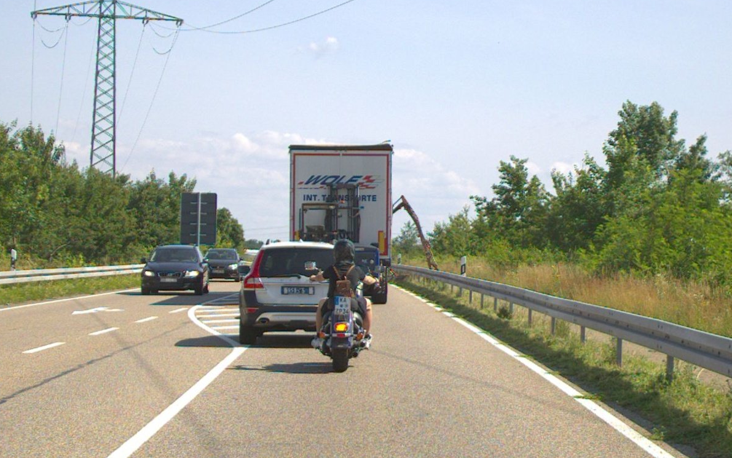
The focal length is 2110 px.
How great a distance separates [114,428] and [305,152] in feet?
117

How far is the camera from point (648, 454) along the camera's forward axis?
15.3m

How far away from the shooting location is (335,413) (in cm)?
1885

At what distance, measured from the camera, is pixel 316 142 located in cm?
5278

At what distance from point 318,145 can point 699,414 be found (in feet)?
116

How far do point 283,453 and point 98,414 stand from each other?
3.62 metres

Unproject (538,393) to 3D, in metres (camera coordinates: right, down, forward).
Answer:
(1.75, 1.67, 21.46)

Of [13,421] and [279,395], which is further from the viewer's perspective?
[279,395]

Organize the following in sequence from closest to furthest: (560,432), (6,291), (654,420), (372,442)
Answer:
(372,442)
(560,432)
(654,420)
(6,291)

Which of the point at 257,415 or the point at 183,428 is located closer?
the point at 183,428

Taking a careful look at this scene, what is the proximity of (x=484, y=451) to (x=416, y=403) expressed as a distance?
4.57 meters

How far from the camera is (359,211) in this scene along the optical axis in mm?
52666

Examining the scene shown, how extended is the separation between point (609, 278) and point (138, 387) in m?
33.0

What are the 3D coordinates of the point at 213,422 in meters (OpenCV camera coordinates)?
(-1.29, 1.63, 17.87)

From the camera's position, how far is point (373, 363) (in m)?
26.6

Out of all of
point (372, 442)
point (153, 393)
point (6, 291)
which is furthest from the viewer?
point (6, 291)

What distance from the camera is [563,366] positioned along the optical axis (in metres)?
26.4

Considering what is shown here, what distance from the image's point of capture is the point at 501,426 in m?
17.6

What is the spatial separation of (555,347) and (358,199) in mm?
22770

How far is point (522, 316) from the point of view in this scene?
40.6 m

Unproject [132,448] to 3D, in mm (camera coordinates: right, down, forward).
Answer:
(-1709, 1593, 15388)

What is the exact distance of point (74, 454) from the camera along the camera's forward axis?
14.9m
